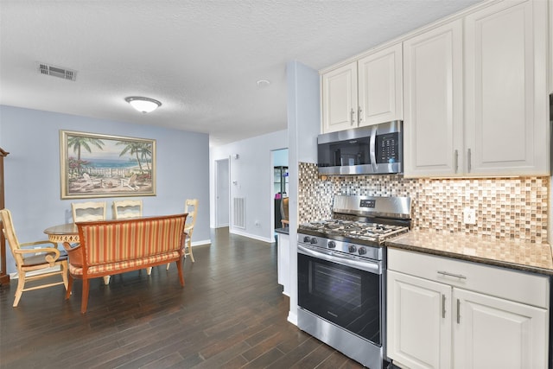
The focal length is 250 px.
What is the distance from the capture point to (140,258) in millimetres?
2967

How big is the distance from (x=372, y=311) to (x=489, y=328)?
2.05 feet

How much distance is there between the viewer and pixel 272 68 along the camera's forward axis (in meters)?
2.49

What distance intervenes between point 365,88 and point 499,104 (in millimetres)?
931

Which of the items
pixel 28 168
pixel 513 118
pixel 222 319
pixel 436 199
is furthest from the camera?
pixel 28 168

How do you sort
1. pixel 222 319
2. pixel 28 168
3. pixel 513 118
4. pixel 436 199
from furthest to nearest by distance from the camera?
pixel 28 168 > pixel 222 319 > pixel 436 199 > pixel 513 118

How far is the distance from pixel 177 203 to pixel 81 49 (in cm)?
351

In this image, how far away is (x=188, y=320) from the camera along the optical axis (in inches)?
96.0

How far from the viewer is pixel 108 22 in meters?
1.76

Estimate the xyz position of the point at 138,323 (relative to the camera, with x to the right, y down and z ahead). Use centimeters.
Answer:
(-131, 132, 239)

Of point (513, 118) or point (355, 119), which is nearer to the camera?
point (513, 118)

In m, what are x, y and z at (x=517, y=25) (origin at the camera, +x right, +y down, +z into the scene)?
(1.43, -0.94, 1.49)

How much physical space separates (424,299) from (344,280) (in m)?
0.53

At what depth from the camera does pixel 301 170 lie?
7.62ft

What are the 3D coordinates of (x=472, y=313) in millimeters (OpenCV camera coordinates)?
(1086, 715, 1392)

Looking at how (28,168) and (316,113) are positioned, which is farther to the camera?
(28,168)

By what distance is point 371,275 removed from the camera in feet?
5.70

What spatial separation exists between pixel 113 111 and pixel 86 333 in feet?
10.2

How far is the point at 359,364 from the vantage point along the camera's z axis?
6.01ft

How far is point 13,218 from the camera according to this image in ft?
11.8

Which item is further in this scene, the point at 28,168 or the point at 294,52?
the point at 28,168

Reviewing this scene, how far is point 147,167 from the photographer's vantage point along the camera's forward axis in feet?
15.9

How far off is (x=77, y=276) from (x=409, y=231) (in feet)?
10.9
